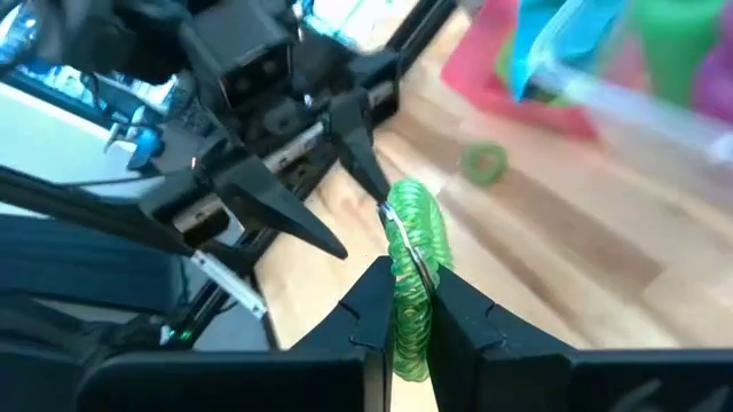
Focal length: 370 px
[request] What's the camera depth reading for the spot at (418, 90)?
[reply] 57.3 centimetres
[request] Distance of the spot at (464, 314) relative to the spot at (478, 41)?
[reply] 46.5 centimetres
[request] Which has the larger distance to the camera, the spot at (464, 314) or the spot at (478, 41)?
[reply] the spot at (478, 41)
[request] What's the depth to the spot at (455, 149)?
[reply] 47.9 centimetres
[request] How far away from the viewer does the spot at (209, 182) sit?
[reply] 21.1 centimetres
